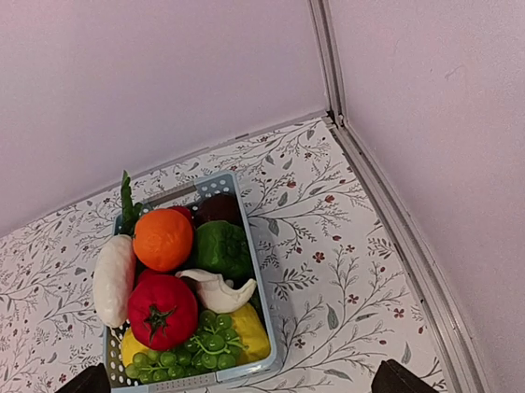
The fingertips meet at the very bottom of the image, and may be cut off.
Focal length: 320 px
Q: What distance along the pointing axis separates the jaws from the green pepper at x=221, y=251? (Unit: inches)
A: 9.9 in
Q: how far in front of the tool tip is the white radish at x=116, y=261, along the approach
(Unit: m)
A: 0.255 m
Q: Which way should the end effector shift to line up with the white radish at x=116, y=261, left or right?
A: Left
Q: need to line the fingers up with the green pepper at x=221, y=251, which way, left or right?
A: Left
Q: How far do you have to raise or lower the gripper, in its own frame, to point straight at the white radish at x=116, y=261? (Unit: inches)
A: Down 4.5 in
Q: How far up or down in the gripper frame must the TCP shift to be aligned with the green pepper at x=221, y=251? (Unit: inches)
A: Down 3.8 in
